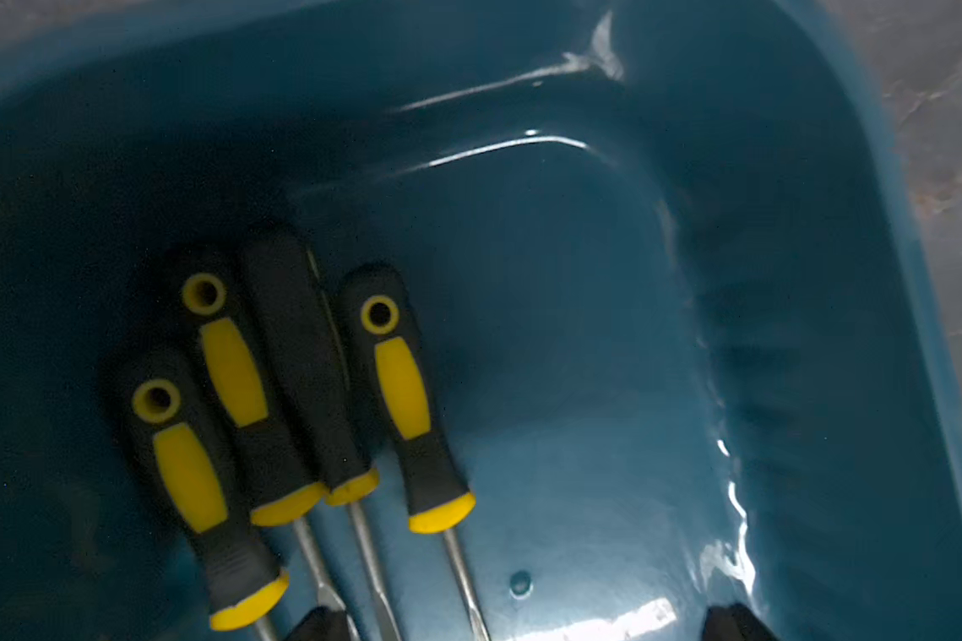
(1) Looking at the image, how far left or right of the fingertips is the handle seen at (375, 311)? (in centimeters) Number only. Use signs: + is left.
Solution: 3.4
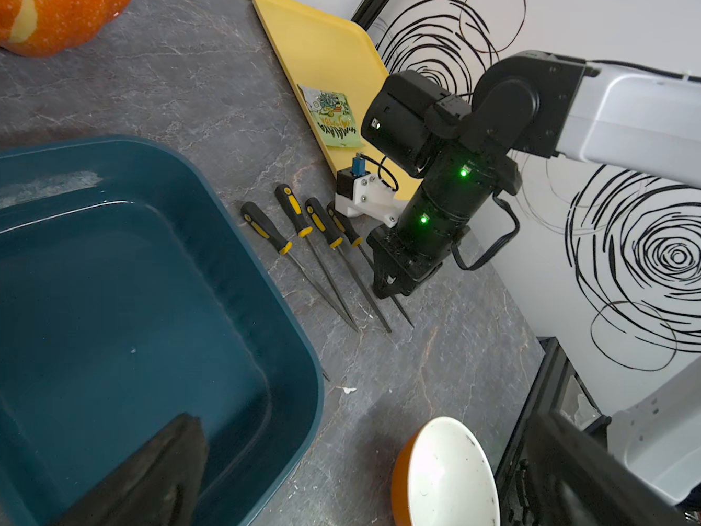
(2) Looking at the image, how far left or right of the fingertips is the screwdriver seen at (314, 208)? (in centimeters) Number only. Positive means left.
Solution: 5.9
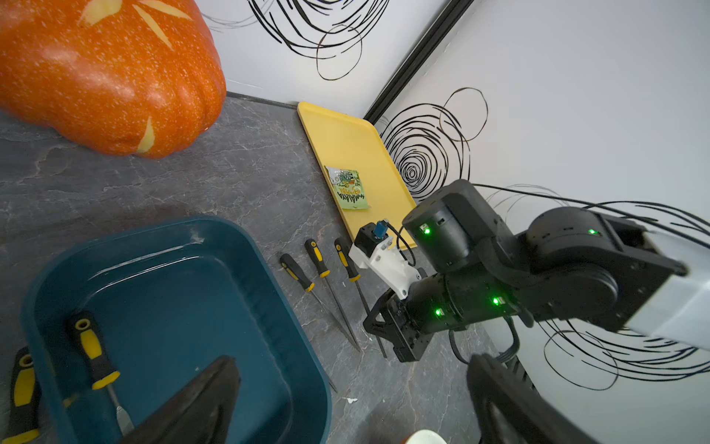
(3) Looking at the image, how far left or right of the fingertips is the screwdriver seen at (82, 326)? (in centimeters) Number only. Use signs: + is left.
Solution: 22.8
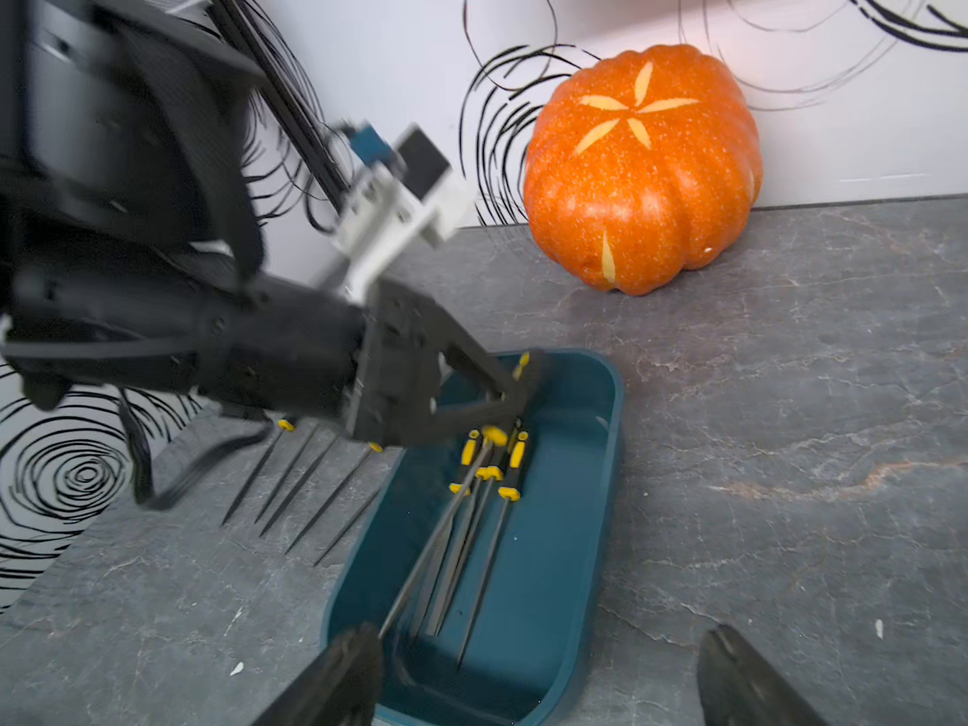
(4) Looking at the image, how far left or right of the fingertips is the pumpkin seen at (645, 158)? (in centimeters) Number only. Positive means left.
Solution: -8.7
